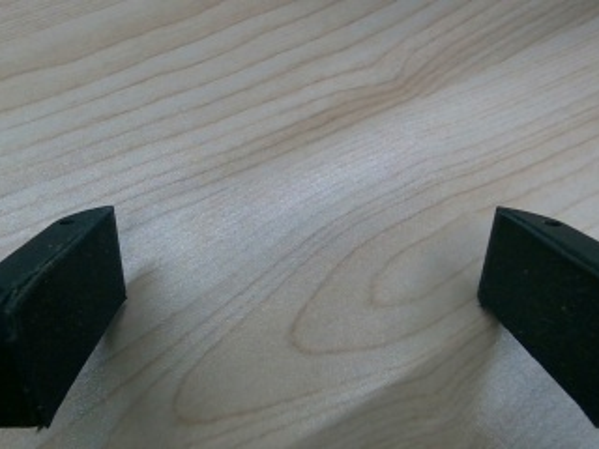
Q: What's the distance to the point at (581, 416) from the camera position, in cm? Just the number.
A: 9.3
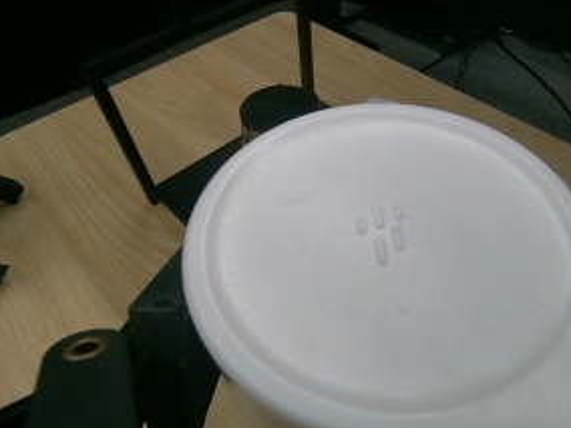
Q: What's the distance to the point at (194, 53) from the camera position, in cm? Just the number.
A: 59.3
